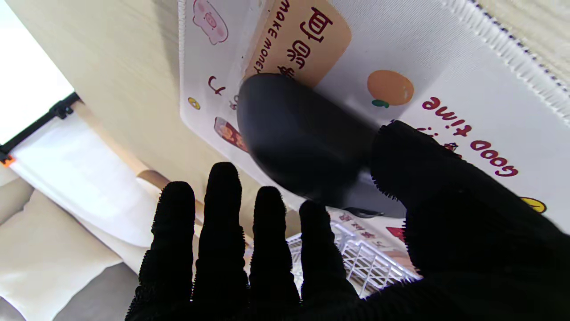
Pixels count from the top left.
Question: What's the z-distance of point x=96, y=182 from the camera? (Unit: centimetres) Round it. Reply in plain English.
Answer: Point x=96, y=182 appears at a camera distance of 56 centimetres.

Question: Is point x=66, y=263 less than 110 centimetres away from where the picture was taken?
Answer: yep

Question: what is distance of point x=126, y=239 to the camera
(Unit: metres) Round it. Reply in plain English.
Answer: The estimated depth of point x=126, y=239 from the camera is 0.54 metres.

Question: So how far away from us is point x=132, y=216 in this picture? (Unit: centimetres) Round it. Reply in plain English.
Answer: Point x=132, y=216 sits 56 centimetres from the camera.

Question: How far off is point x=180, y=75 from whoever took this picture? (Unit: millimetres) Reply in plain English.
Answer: The distance from the camera to point x=180, y=75 is 170 millimetres.

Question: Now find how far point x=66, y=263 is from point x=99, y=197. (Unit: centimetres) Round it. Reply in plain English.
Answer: Measured point to point, point x=99, y=197 and point x=66, y=263 are 14 centimetres apart.

